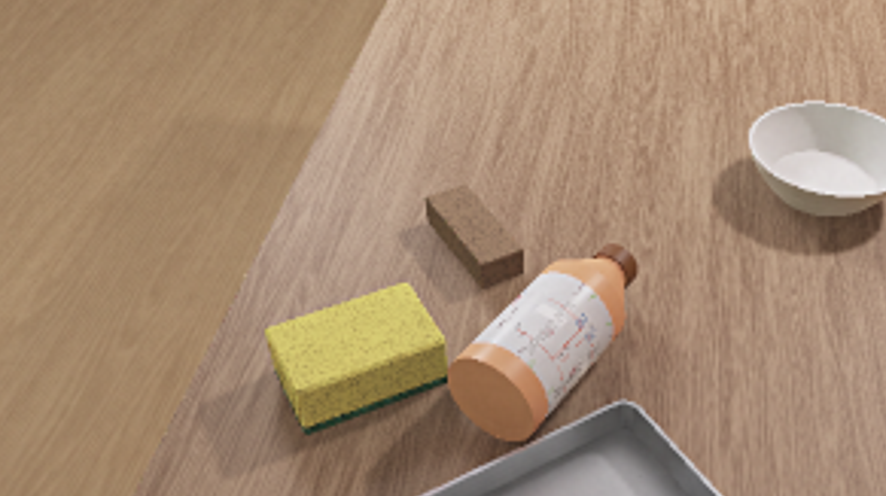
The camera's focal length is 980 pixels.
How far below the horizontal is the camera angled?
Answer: 40°
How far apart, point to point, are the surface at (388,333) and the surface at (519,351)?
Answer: 90 mm
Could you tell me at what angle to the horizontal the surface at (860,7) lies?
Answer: 0°
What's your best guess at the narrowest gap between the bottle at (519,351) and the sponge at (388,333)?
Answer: 15 mm
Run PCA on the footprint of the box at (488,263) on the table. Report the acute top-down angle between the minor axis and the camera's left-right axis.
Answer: 24°
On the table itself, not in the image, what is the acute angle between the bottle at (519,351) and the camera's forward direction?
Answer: 40°
